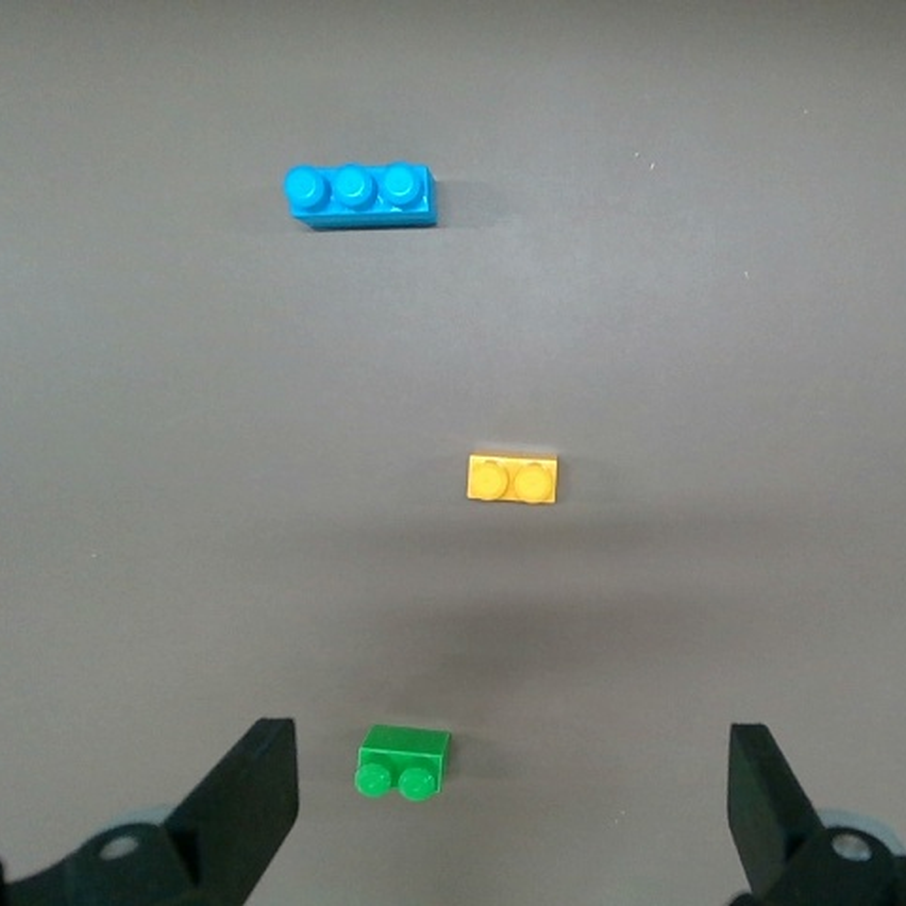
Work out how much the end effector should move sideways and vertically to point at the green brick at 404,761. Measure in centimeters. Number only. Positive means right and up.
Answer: [-10.9, -19.7]
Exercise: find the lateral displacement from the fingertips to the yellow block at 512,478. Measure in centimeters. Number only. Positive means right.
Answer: -2.6
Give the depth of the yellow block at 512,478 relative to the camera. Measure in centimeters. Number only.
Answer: 52.2
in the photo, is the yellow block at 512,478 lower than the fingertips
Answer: no
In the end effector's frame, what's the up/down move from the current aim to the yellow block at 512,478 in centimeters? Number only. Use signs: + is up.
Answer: +1.8
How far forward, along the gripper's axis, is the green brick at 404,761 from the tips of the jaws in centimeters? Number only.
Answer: 36.8
